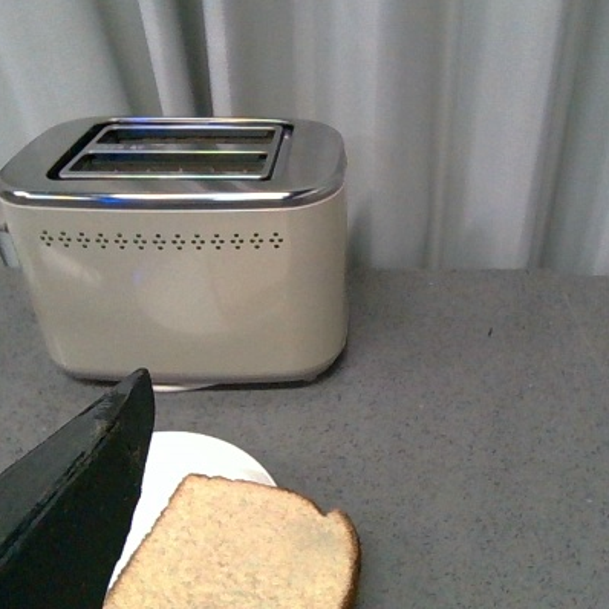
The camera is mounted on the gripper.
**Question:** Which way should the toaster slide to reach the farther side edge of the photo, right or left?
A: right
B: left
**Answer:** A

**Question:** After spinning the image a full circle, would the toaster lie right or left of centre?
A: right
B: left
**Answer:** B

